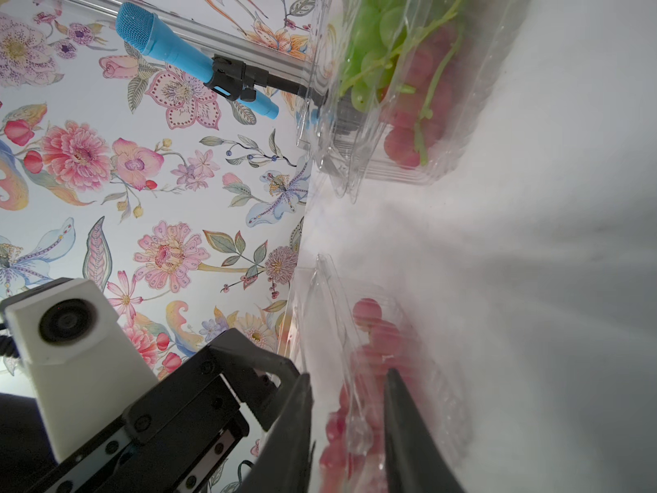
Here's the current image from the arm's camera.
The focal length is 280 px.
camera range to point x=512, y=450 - 9.7 cm.
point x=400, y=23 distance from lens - 11.6 cm.
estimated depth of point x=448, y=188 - 14.6 cm.
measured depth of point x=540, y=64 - 9.9 cm.
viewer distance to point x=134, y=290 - 64.1 cm.
